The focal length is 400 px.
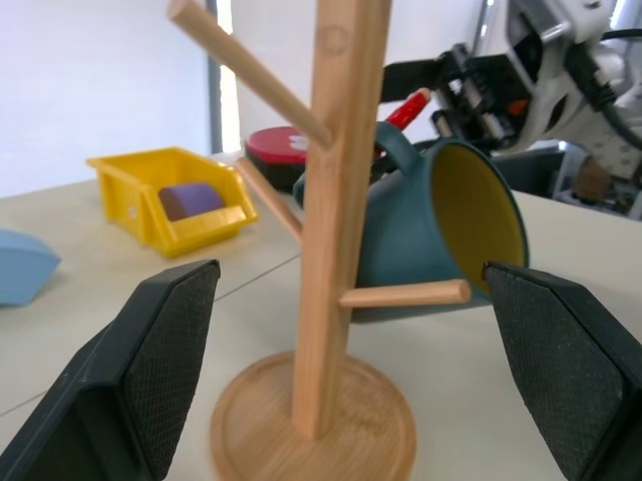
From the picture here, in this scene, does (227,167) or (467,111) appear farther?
(227,167)

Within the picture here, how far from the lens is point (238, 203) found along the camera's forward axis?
0.494 m

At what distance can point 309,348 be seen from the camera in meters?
0.206

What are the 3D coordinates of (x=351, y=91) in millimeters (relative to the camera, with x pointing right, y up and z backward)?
(12, 57, -150)

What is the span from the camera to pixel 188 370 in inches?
3.12

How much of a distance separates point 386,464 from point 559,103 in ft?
0.778

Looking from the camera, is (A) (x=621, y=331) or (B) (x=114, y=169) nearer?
(A) (x=621, y=331)

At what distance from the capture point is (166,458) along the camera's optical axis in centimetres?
6.9

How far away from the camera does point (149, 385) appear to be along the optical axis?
0.209 ft

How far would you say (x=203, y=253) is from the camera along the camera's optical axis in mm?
451

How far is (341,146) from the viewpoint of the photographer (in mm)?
158

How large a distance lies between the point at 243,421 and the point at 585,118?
0.951 ft

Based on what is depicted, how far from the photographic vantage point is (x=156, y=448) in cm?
6.6

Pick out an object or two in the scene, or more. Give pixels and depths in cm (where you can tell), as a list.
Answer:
- tree post [331,219]: 17.1 cm
- tilted mug [442,234]

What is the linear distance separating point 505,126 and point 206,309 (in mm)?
216

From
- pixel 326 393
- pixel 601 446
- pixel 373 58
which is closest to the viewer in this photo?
pixel 601 446

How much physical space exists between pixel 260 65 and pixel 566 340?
11.8 cm

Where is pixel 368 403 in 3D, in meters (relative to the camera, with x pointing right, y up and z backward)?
(0.032, -0.109, -0.264)
